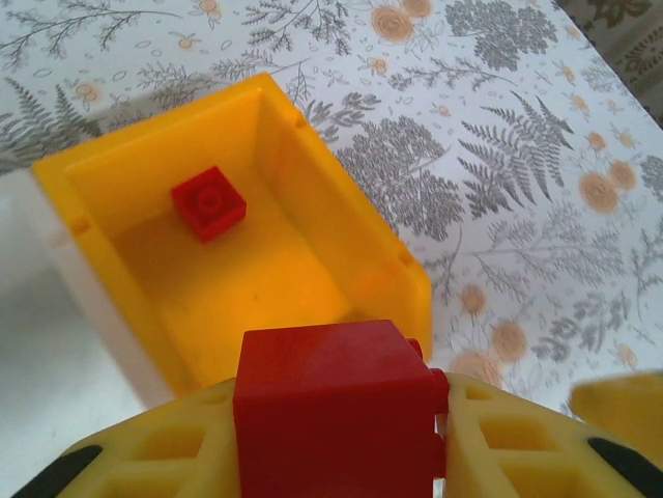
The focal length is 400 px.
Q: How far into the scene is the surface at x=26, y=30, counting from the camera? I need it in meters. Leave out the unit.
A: 0.268
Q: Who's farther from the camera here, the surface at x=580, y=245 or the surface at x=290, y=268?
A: surface at x=580, y=245
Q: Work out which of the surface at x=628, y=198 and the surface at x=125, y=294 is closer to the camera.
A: surface at x=125, y=294
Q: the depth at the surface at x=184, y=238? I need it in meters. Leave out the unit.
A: 0.246
